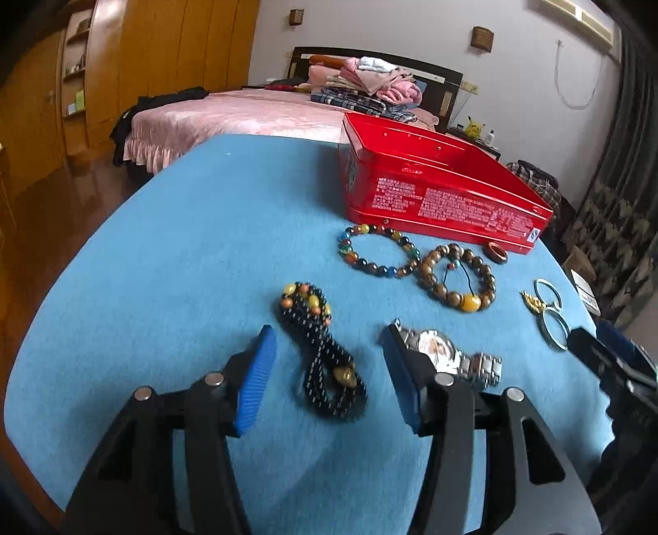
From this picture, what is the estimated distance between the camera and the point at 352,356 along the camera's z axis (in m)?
0.12

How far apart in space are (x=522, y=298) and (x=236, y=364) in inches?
9.34

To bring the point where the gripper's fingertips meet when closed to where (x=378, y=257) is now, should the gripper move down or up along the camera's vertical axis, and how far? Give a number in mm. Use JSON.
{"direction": "up", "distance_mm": 44}

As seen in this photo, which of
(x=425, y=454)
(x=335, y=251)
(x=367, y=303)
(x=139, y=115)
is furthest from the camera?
(x=139, y=115)

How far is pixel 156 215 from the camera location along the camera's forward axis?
19.0 centimetres

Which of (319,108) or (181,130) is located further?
(319,108)

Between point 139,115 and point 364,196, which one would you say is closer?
point 364,196

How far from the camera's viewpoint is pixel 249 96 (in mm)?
1329

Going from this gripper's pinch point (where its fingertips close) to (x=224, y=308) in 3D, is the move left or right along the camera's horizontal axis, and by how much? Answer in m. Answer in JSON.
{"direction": "left", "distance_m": 0.061}

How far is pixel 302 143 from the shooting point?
0.39 metres

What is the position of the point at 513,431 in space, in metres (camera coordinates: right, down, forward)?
(0.050, 0.044, 0.045)

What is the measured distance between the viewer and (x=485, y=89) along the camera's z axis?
1488mm

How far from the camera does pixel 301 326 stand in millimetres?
128

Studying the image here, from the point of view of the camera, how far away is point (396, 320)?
14.0 centimetres

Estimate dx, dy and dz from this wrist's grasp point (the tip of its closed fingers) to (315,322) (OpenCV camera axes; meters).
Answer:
(-0.008, -0.008, -0.003)

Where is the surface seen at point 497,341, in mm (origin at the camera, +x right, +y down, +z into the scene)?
(119, 51, 146)

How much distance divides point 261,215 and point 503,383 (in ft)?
0.73

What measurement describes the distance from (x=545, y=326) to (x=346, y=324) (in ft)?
0.59

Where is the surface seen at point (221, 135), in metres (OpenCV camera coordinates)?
(-0.207, -0.255, 0.397)

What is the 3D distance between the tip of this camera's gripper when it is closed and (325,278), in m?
0.05

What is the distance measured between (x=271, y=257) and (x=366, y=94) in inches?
54.37

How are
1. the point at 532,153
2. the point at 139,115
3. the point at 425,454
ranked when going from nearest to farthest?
the point at 425,454 → the point at 139,115 → the point at 532,153

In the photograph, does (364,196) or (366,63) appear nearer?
(364,196)

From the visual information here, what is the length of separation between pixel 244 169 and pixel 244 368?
0.863 feet

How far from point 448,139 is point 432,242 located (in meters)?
0.27

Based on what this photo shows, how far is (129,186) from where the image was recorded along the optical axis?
1298 millimetres

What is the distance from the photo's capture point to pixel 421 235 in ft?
0.74
